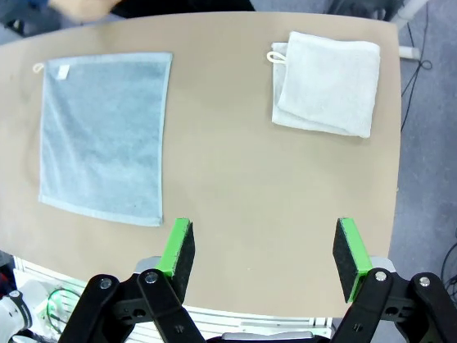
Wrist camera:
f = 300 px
comparing the cream-white towel at [328, 84] and the pale blue towel at [106, 134], the one that's actually smaller is the cream-white towel.
Taking the cream-white towel at [328, 84] as reference, the pale blue towel at [106, 134] appears on the left side in the photo.
